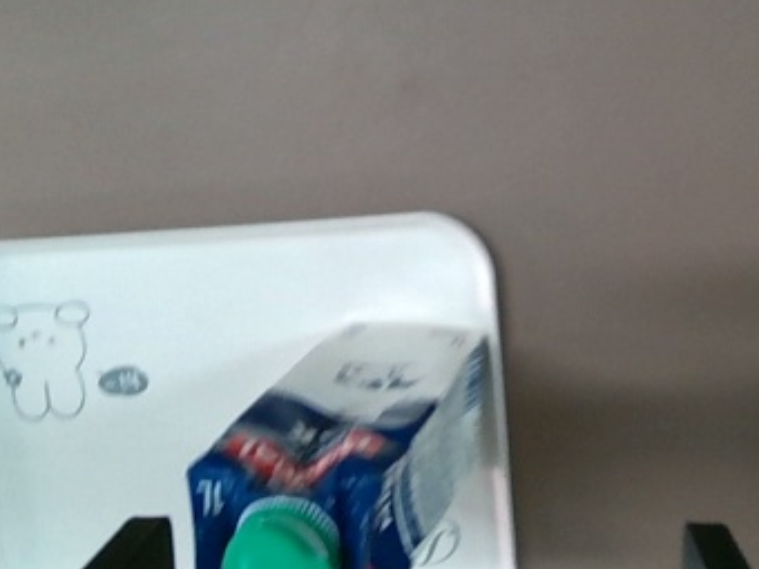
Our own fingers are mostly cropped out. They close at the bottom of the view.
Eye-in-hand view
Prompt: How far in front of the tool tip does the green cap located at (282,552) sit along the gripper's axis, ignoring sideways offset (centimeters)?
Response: approximately 7.2 centimeters

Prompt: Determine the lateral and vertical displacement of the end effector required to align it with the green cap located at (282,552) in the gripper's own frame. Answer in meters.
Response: left: 0.047 meters, then down: 0.038 meters

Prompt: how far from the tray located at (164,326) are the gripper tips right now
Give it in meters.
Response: approximately 0.330 meters

